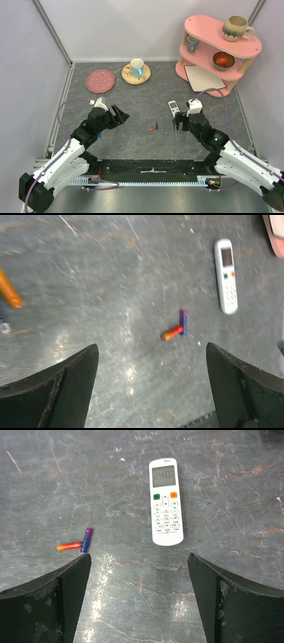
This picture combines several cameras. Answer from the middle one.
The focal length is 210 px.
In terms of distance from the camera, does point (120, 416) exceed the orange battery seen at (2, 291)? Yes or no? Yes
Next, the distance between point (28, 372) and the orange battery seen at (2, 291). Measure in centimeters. Roughly 8.3 cm.
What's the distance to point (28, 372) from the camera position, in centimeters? Around 22.0 cm.
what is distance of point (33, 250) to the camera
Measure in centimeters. Its depth is about 21.7 cm.
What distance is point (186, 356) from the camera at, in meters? It's about 0.372 m away.
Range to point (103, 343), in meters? Roughly 0.270 m.
